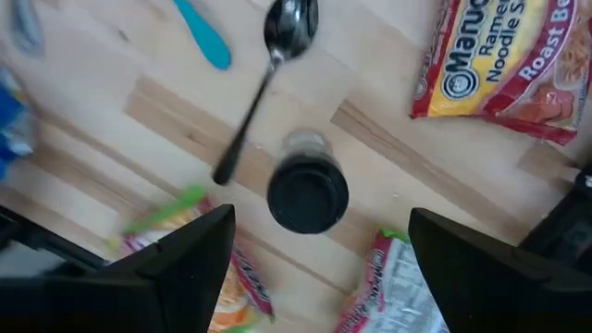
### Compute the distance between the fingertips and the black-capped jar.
About 5.0 cm.

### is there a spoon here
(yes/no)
Yes.

